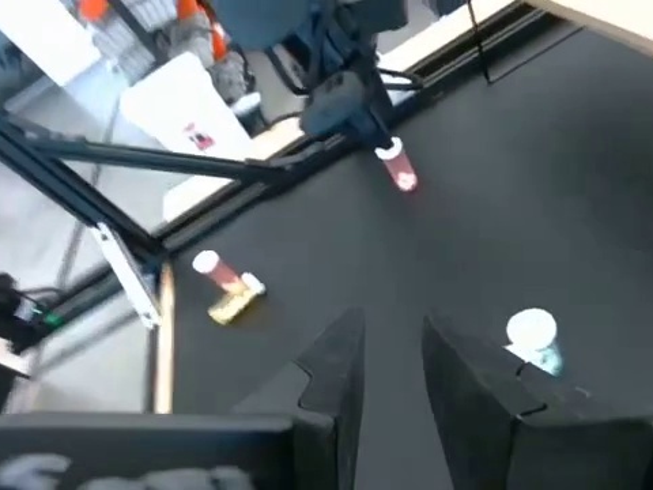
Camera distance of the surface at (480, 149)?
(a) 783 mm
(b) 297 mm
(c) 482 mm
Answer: (c) 482 mm
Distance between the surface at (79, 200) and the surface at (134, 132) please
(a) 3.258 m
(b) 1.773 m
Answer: (a) 3.258 m
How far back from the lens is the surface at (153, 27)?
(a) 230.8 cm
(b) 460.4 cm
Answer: (a) 230.8 cm
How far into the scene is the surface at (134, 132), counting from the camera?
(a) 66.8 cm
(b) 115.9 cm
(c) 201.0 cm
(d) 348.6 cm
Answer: (d) 348.6 cm
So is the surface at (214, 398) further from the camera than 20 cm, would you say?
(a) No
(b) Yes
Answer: (b) Yes
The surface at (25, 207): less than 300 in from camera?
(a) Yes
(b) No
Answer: (a) Yes
